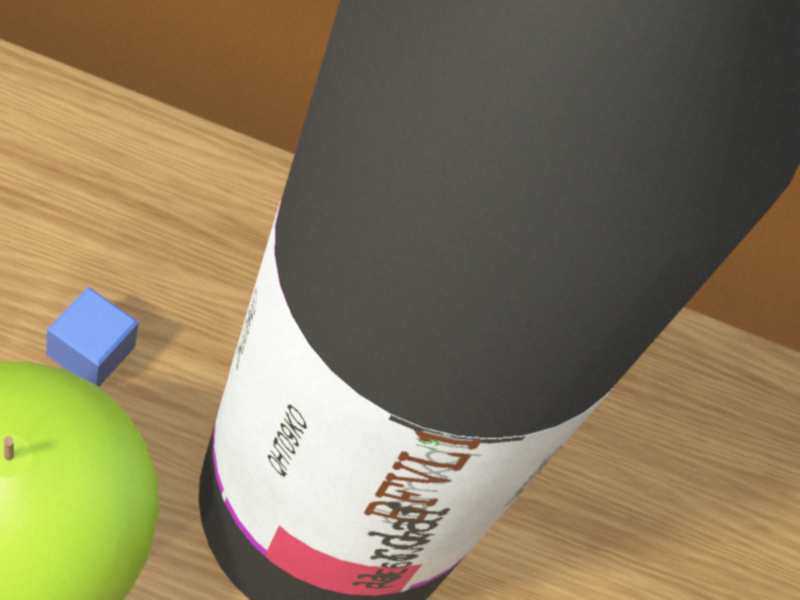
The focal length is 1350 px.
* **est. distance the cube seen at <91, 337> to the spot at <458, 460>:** 0.169 m
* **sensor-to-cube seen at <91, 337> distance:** 0.425 m
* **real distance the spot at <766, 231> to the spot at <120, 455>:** 1.210 m
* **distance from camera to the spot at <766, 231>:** 1.470 m
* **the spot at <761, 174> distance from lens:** 0.227 m
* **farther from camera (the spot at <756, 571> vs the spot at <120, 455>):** the spot at <756, 571>
